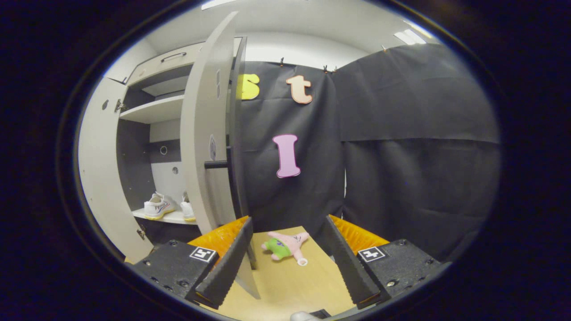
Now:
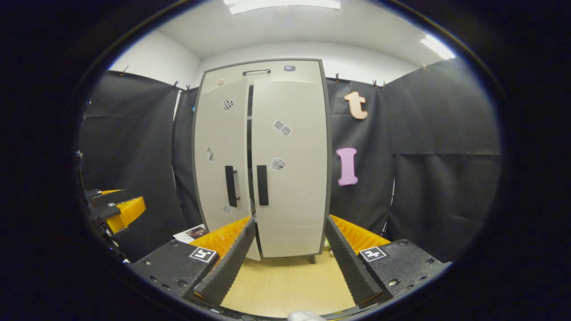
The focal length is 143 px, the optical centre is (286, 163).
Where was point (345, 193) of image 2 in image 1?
[286, 186]
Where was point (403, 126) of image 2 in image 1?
[354, 110]
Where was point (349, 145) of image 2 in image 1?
[288, 131]
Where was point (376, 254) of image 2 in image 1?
on the gripper
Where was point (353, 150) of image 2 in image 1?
[293, 138]
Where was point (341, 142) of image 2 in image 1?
[278, 129]
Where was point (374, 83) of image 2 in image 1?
[324, 68]
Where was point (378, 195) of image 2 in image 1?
[327, 187]
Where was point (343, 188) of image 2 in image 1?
[284, 181]
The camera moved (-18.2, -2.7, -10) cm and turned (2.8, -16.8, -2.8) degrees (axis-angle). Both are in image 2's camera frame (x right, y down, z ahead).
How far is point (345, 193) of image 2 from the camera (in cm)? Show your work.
Same point in image 1: (286, 186)
Lens distortion: too large to triangulate
Depth by eye ~ 102.4 cm
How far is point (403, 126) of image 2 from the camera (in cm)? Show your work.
Same point in image 1: (354, 110)
Lens distortion: too large to triangulate
Depth by eye ~ 80.4 cm
